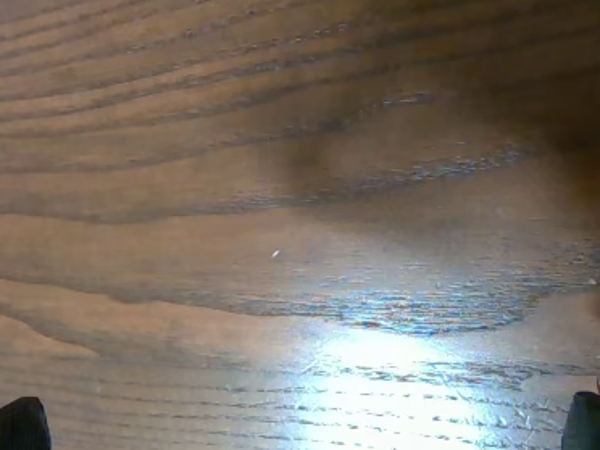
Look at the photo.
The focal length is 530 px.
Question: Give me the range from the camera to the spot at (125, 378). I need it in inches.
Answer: 6.9 inches

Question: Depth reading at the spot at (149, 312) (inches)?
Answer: 6.5 inches

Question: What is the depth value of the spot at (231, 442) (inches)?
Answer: 6.3 inches

